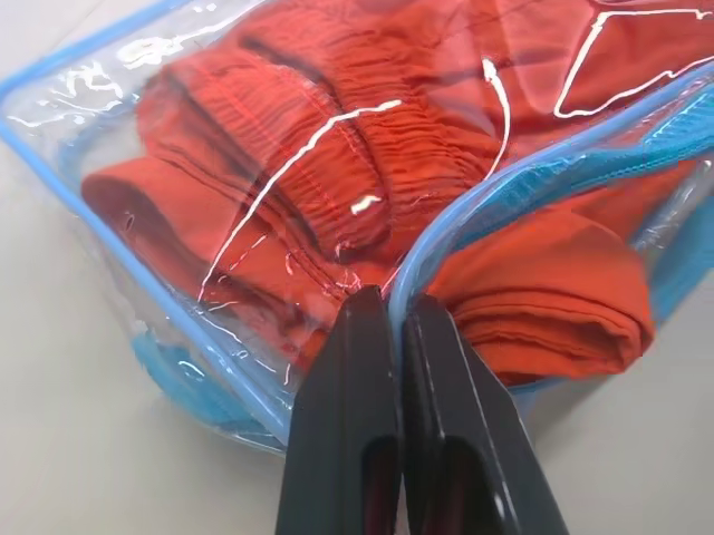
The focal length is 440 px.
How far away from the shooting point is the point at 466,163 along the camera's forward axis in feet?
0.40

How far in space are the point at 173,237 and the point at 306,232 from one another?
0.04 meters

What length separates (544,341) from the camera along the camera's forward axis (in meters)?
0.09

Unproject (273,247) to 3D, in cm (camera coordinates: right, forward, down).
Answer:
(-2.2, 11.9, -0.6)

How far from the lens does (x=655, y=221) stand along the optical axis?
0.12m

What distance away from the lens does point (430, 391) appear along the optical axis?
64mm

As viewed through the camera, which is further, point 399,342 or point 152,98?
point 152,98

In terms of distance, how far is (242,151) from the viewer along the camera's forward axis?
129 millimetres

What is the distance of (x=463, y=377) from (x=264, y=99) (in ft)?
0.35

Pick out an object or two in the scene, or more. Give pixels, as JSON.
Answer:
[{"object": "pouch", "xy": [201, 324]}]

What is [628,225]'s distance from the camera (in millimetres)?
111

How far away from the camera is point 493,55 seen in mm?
139

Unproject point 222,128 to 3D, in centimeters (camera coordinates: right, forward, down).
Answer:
(-4.1, 13.4, -4.3)

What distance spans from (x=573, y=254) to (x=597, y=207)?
0.058 feet

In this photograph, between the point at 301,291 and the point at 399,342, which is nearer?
the point at 399,342

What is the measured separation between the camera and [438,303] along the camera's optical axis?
80 millimetres

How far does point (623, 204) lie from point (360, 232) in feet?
0.22
